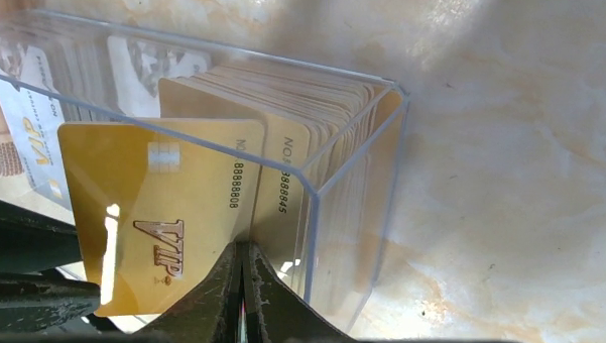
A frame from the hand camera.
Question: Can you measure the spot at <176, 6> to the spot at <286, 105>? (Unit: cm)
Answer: Just about 7.5 centimeters.

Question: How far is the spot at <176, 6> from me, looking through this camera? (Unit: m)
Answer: Its depth is about 0.164 meters.

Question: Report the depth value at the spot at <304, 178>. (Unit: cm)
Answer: I'd estimate 11.4 centimeters.

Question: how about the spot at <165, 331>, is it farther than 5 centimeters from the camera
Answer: yes

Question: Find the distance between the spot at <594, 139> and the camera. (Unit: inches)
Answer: Depth: 4.7 inches.

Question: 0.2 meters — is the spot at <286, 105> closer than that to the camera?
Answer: yes

